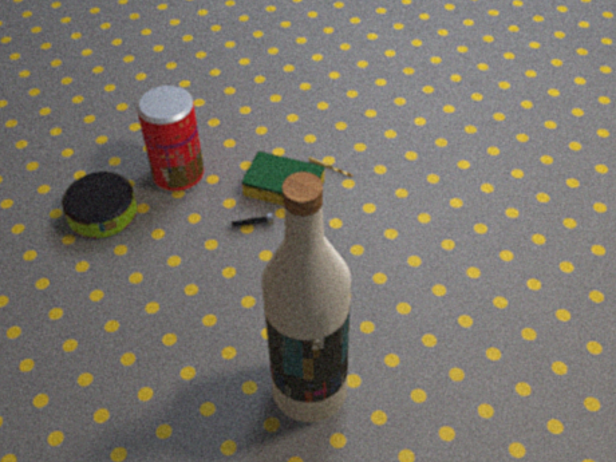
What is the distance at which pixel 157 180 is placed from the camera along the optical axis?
1011mm

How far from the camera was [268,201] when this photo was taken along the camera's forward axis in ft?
3.29

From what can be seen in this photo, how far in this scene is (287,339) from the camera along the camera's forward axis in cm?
70.8

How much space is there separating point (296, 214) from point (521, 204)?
46.7cm

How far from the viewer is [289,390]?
2.548ft

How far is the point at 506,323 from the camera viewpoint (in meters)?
0.89

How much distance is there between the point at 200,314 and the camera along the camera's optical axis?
901 millimetres

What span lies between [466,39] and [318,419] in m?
0.65

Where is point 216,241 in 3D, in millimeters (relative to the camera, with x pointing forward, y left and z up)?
(967, 108, -13)

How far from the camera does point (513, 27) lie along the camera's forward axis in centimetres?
122.3

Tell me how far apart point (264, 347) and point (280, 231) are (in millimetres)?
162

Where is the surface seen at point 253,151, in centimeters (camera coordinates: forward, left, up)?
(106.3, 7.1, 10.3)

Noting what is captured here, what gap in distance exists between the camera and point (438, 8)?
1.26 metres

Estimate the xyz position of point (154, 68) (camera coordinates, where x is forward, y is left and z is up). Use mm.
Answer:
(1177, 222, 235)

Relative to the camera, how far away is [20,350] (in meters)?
0.88

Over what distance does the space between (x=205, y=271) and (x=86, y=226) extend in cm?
15.0
